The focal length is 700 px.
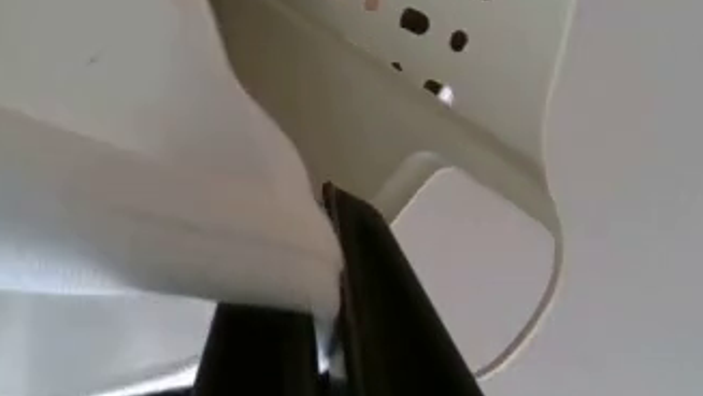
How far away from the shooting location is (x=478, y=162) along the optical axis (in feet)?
1.450

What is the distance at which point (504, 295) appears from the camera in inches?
33.04

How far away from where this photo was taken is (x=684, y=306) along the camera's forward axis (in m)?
0.733

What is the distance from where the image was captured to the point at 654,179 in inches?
29.71

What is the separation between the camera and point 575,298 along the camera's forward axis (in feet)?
2.594

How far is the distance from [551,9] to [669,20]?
1.332ft

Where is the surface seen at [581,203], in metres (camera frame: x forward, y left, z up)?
(0.793, -0.244, -0.007)

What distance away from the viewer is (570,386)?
0.791 metres

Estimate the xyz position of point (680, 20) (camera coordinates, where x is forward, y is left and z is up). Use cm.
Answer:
(74.6, -32.0, 17.3)

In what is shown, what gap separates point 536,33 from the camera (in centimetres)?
41.5

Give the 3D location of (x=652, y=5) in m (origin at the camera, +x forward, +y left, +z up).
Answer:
(0.761, -0.300, 0.193)

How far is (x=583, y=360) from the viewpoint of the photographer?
2.576 feet

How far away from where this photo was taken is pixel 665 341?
0.741 metres

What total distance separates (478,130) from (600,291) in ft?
1.335
